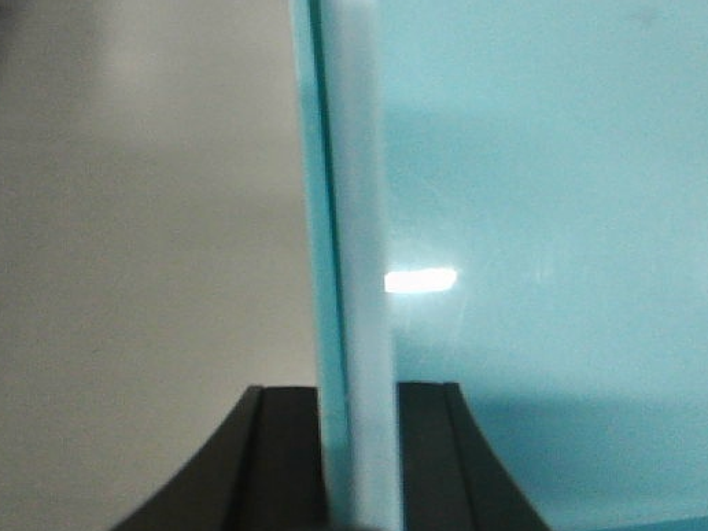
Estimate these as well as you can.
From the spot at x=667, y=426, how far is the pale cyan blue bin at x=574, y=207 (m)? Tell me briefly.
Around 0.065 m, point to point.

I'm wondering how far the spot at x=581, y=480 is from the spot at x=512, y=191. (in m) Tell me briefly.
Best guess: 0.076 m.

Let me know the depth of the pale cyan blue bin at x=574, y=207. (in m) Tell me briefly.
About 0.178 m from the camera.

